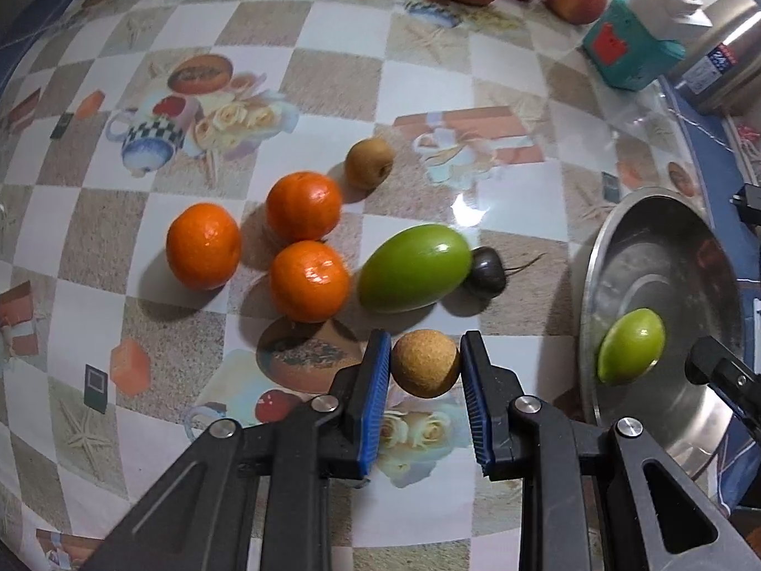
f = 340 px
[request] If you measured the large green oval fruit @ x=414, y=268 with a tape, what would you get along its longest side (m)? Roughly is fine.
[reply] Approx. 0.06 m
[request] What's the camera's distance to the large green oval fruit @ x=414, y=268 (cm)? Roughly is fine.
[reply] Approx. 15 cm
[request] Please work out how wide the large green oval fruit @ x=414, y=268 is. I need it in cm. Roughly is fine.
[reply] Approx. 4 cm
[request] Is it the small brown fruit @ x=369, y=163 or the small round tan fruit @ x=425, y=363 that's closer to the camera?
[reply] The small round tan fruit
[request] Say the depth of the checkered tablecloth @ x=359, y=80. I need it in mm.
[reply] Approx. 209 mm
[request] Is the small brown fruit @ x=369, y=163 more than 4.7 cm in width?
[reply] No
